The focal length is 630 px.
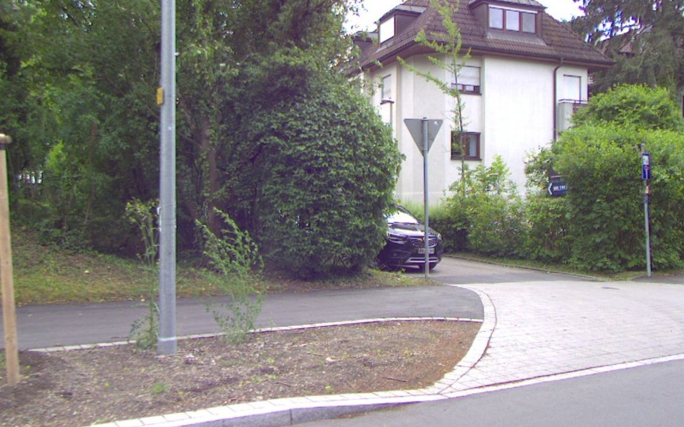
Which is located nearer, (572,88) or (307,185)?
(307,185)

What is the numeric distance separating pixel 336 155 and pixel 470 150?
17.8 meters

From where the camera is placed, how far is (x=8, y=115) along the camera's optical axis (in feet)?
35.1

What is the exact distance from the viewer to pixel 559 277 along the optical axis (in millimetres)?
13995

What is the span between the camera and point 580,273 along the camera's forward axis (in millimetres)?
15575

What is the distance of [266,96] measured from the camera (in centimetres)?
1103

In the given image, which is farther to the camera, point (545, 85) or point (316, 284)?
point (545, 85)

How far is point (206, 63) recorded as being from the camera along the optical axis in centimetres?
998

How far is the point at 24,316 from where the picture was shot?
726 cm

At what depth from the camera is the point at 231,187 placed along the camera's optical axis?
36.5 feet

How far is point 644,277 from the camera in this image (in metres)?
14.8

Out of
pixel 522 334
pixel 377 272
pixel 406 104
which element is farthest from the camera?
pixel 406 104

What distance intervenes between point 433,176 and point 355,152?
52.5 feet

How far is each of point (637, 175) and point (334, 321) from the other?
36.8 feet

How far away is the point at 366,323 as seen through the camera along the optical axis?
25.7 ft

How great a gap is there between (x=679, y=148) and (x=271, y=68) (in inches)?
435

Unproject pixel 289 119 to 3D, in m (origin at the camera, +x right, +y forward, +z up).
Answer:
(-0.90, 10.56, 1.53)

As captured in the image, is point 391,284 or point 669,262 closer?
point 391,284

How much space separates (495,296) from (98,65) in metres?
9.31

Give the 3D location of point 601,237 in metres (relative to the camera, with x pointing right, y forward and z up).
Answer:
(6.57, 16.35, -0.59)

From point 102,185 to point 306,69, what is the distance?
3.88m

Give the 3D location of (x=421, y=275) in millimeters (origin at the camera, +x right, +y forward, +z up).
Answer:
(1530, 12295, -1157)

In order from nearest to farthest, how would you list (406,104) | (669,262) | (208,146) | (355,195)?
(208,146) → (355,195) → (669,262) → (406,104)
